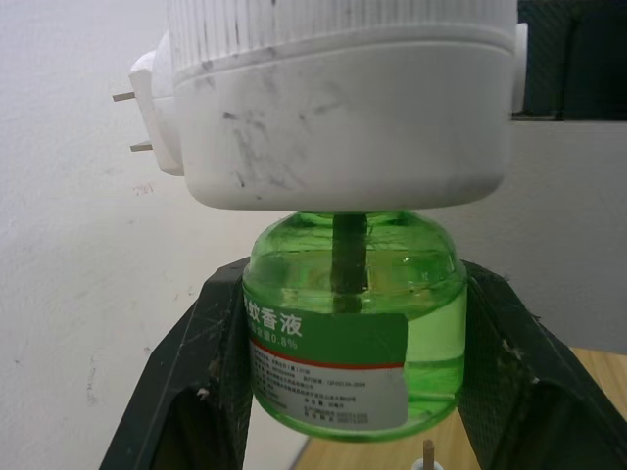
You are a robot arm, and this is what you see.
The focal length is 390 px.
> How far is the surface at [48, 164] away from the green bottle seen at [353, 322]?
171 millimeters
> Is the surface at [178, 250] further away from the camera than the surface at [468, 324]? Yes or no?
yes
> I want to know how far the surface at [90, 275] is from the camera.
189 millimeters
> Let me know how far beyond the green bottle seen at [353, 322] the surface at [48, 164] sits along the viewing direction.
111 millimeters
